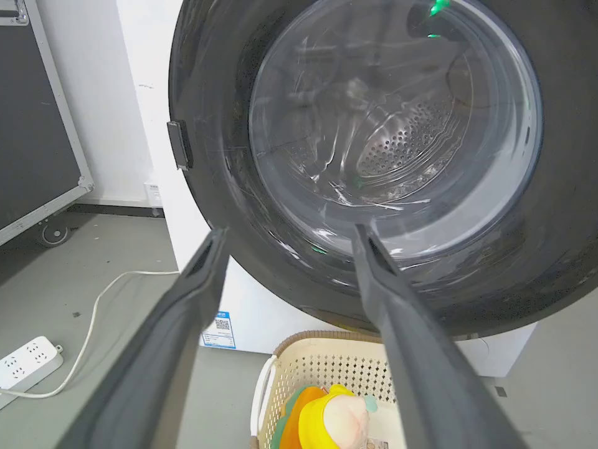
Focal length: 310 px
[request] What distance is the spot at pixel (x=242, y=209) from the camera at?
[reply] Roughly 16.1in from the viewpoint.
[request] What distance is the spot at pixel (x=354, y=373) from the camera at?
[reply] Roughly 21.3in from the viewpoint.
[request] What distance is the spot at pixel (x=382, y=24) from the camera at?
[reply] Roughly 12.7in from the viewpoint.
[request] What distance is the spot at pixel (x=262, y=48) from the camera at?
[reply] Roughly 13.5in from the viewpoint.
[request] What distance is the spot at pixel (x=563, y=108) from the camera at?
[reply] Roughly 11.6in from the viewpoint.
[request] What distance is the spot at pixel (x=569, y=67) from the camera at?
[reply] Roughly 10.8in from the viewpoint.
